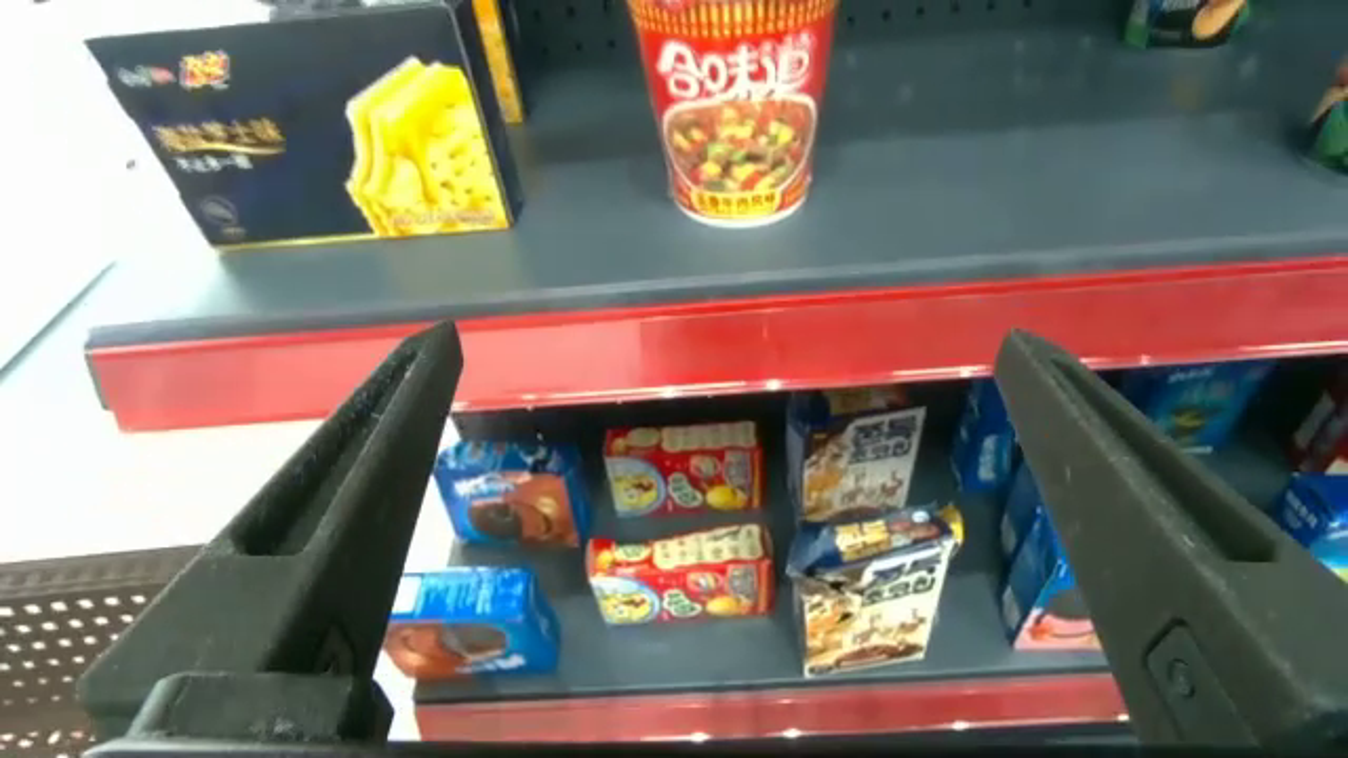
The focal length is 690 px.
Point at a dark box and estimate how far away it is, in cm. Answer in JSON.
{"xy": [316, 123], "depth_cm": 30.0}
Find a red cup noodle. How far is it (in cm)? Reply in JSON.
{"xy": [734, 104], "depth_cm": 27.6}
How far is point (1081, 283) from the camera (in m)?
0.275
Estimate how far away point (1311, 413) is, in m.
0.644
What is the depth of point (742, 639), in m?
0.583
